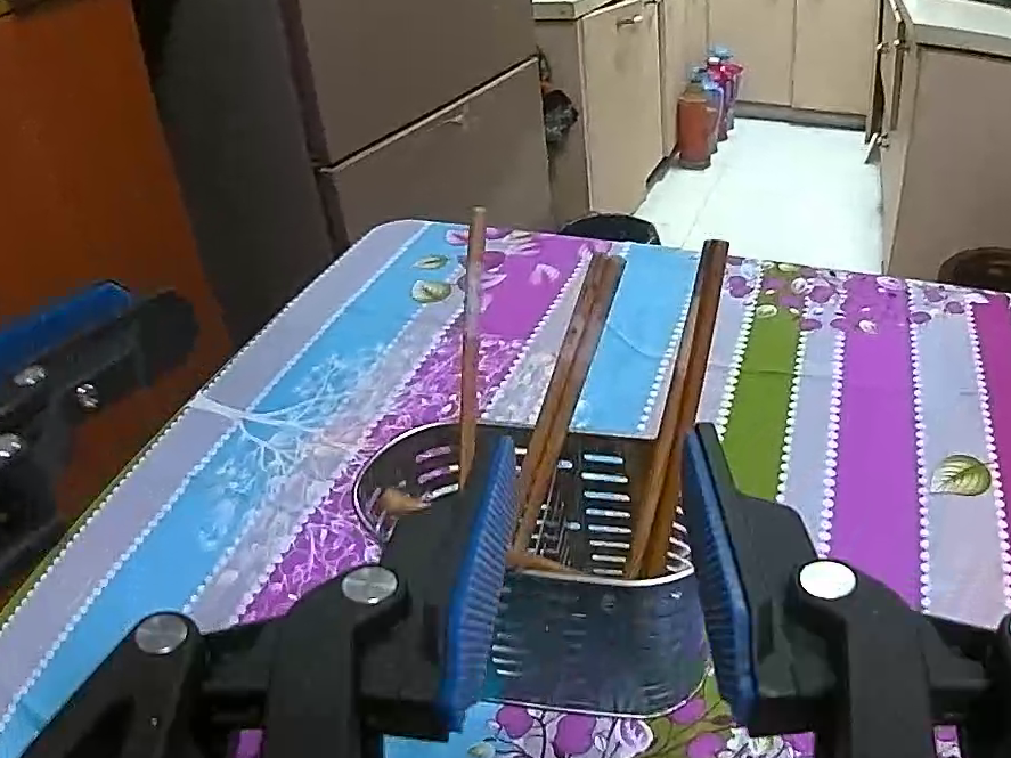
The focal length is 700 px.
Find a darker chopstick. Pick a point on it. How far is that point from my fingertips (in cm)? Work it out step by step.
Where the fingertips would meet: at (605, 477), depth ≈ 12.9 cm
Darker chopstick: at (654, 510), depth ≈ 26.1 cm
Ahead = object depth - fingertip depth = 26.1 - 12.9 = 13.2 cm
Right of the fingertips ≈ 2.0 cm
Down from the fingertips ≈ 5.1 cm
Total distance = √(ahead² + right² + down²) = √(13.2² + 2.0² + 5.1²) = 14.3 cm
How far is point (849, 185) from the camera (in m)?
2.511
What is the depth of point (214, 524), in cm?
41.8
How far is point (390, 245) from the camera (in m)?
0.736
